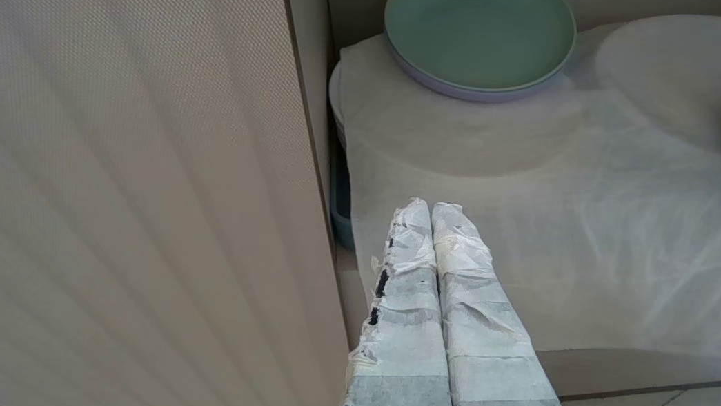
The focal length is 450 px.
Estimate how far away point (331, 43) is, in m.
0.521
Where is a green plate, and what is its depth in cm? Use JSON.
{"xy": [488, 40], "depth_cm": 48.6}
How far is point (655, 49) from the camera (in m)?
0.494
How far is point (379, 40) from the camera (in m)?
0.476
